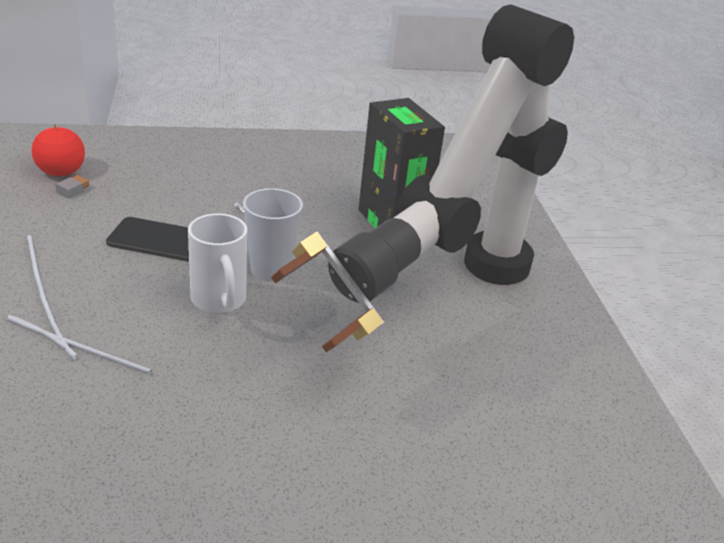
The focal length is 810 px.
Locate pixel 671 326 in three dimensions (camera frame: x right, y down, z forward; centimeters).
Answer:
(80.9, 14.3, 212.3)

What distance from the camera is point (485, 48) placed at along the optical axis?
36.03 inches

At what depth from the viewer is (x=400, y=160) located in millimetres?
1072

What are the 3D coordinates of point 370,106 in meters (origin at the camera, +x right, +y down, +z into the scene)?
(0.012, -0.227, 1.116)

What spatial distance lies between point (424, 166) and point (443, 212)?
17.1 centimetres

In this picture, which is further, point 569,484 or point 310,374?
point 310,374

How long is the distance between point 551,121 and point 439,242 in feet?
0.66

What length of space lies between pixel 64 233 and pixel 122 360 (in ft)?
0.93

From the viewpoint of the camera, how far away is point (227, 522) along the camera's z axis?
2.432 ft

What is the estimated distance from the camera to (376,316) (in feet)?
2.85

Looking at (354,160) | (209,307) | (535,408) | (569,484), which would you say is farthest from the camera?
(354,160)

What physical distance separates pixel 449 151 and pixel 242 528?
47.7 centimetres

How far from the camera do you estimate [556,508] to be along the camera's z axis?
790mm

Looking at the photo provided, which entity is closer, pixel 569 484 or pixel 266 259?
pixel 569 484

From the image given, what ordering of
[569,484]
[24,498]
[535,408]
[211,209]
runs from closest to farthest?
[24,498]
[569,484]
[535,408]
[211,209]

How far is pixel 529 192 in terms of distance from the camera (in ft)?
3.38

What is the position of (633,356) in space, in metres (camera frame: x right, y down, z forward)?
(0.331, 0.103, 0.993)

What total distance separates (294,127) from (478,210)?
199.8 cm

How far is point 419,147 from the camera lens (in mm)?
1073

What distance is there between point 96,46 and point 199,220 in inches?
71.96

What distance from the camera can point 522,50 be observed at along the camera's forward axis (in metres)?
0.88

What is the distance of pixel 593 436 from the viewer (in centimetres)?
87.4

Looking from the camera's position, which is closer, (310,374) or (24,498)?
(24,498)
